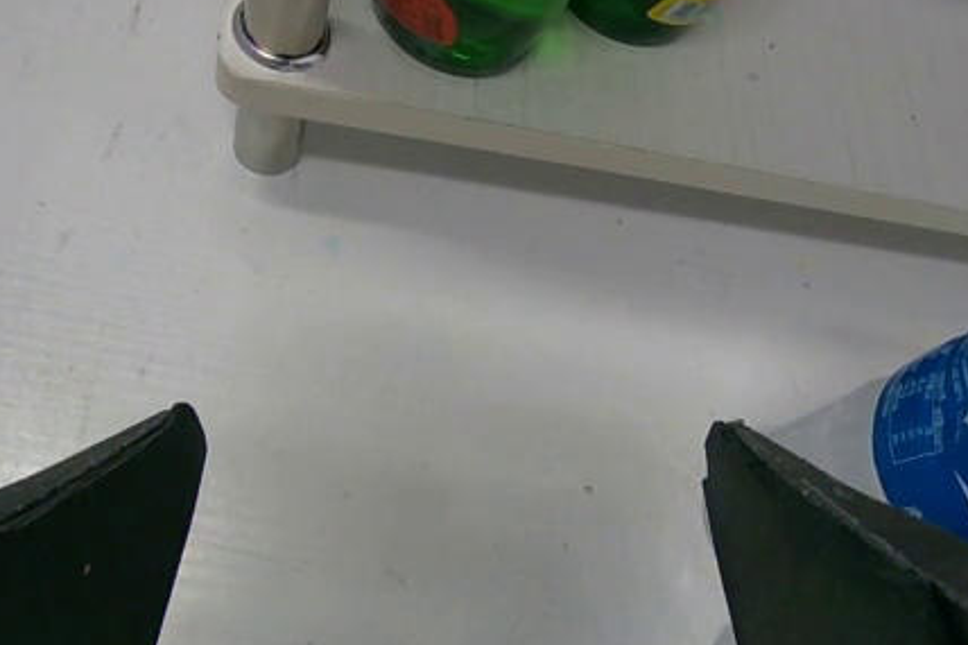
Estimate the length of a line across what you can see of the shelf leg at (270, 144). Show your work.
Physical size ~ 2.2 cm
Edge pixels: (237, 139), (299, 150)
Size in pixels = sqrt((299 - 237)**2 + (150 - 139)**2) = 63 px
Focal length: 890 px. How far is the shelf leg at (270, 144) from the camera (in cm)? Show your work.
Distance from the camera = focal length * physical size / size in pixels = 890 * 2.2 / 63 = 31.1 cm
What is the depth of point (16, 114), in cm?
31.2
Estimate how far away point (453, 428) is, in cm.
31.7
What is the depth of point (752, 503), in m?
0.126
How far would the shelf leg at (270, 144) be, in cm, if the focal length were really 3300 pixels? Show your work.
Distance from the camera = focal length * physical size / size in pixels = 3300 * 2.2 / 63 = 115.2 cm
